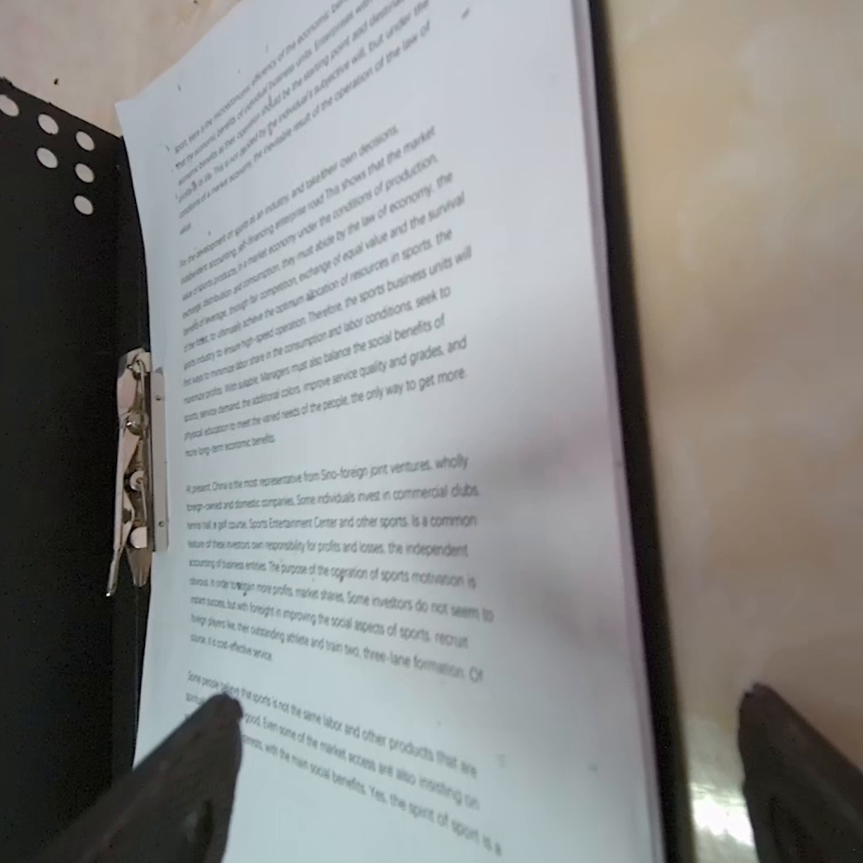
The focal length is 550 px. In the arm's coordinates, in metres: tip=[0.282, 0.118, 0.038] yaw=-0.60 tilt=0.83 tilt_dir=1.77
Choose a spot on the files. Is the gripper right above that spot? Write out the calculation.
Files: at (386, 340)
Where the gripper would land: (553, 677)
Gap right in the picture ≈ -0.049 m
Gap up in the picture ≈ 0.071 m
Picture right, in the arm's axes = (cos(yaw), sin(yaw)) = (cos(-0.60), sin(-0.60)) = (0.825, -0.565)
Picture up, in the arm's axes = (-sin(yaw), cos(yaw)) = (0.565, 0.825)
Move = gap right × picture right + gap up × picture up = -0.049 × (0.825, -0.565) + 0.071 × (0.565, 0.825) = (0.000, 0.086) m
Target = tip + move = (0.282, 0.118) + (0.000, 0.086) = (0.282, 0.204) m
Length of the move = √(0.000² + 0.086²) = 0.086 m
Lined up (within 0.02 m)? 0.086 ≥ 0.02, so no
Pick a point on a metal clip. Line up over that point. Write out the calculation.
Metal clip: at (143, 467)
Where the gripper would land: (553, 677)
Gap right in the picture ≈ -0.187 m
Gap up in the picture ≈ 0.038 m
Picture right, in the arm's axes = (cos(yaw), sin(yaw)) = (cos(-0.60), sin(-0.60)) = (0.825, -0.565)
Picture up, in the arm's axes = (-sin(yaw), cos(yaw)) = (0.565, 0.825)
Move = gap right × picture right + gap up × picture up = -0.187 × (0.825, -0.565) + 0.038 × (0.565, 0.825) = (-0.133, 0.137) m
Target = tip + move = (0.282, 0.118) + (-0.133, 0.137) = (0.149, 0.255) m
Length of the move = √((-0.133)² + 0.137²) = 0.191 m
Lined up to begin with (within 0.02 m)? 0.191 ≥ 0.02, so no
